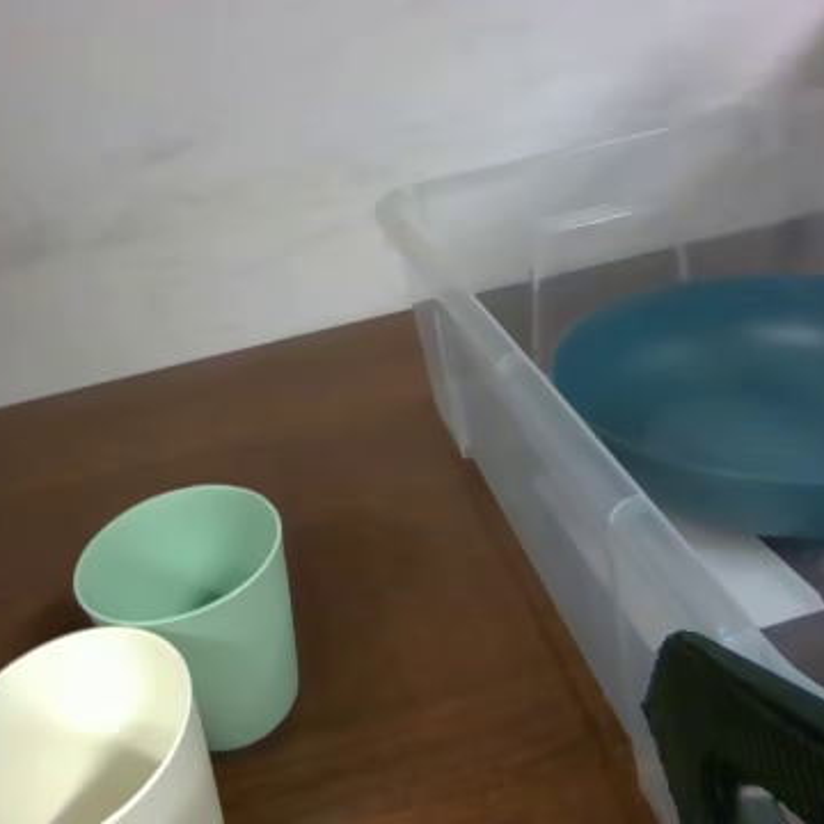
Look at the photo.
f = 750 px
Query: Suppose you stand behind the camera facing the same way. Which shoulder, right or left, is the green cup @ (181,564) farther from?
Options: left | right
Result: right
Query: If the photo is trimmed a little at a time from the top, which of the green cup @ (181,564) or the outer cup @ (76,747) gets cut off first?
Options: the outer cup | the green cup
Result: the green cup
